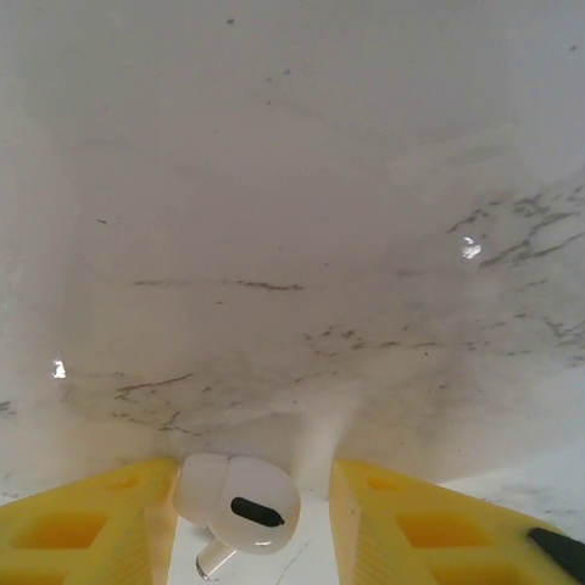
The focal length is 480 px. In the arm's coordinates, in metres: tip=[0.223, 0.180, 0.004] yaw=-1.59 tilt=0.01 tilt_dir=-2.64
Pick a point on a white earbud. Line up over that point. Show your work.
White earbud: pixel (237, 500)
Spot straight below the gripper: (253, 478)
Gap right in the image ≈ -0.002 m
Gap up in the image ≈ 0.003 m
Image right, in the arm's axes = (cos(yaw), sin(yaw)) = (cos(-1.59), sin(-1.59)) = (-0.019, -1.000)
Image up, in the arm's axes = (-sin(yaw), cos(yaw)) = (1.000, -0.019)
Move = gap right × image right + gap up × image up = -0.002 × (-0.019, -1.000) + 0.003 × (1.000, -0.019) = (0.003, 0.002) m
Target = tip + move = (0.223, 0.180) + (0.003, 0.002) = (0.226, 0.182) m
Distance to move = √(0.003² + 0.002²) = 0.004 m
Lined up already (within 0.02 m)? 0.004 < 0.02, so yes
